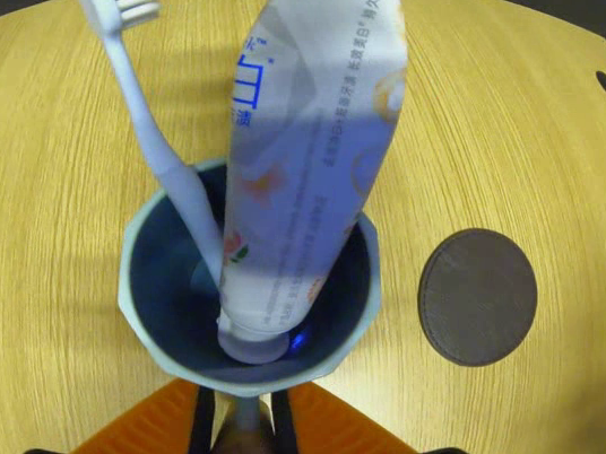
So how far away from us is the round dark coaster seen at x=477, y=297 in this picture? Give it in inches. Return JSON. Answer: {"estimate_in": 9.1}
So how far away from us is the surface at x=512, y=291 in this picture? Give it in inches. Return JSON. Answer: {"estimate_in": 9.3}
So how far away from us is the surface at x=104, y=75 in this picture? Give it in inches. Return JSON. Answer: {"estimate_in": 9.9}
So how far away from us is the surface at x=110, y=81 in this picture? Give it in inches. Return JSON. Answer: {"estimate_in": 9.8}
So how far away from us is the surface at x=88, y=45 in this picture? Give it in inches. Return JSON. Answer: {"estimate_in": 10.2}
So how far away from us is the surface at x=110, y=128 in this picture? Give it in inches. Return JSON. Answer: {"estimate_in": 9.4}
